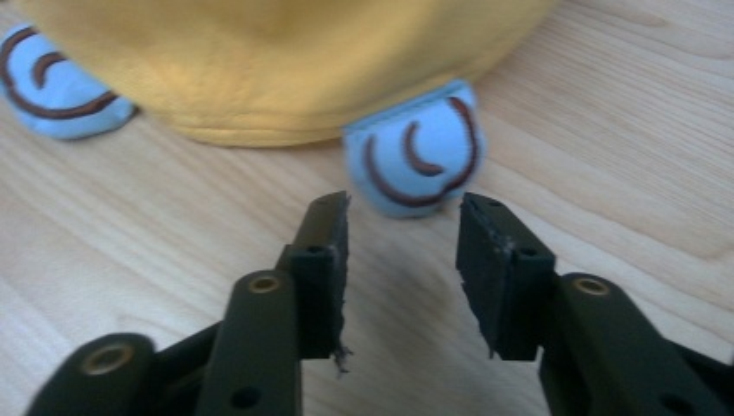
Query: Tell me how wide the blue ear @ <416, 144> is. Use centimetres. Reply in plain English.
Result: Edge to edge, the blue ear @ <416, 144> spans 4.0 centimetres.
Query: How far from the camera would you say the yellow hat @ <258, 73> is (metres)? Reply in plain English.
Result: The yellow hat @ <258, 73> is at a depth of 0.112 metres.
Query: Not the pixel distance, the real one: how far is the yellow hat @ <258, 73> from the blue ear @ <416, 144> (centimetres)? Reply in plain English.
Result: The actual distance between the yellow hat @ <258, 73> and the blue ear @ <416, 144> is close to 5.2 centimetres.
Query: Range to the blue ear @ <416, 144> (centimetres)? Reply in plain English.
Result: The camera sees the blue ear @ <416, 144> at a depth of 11.2 centimetres.
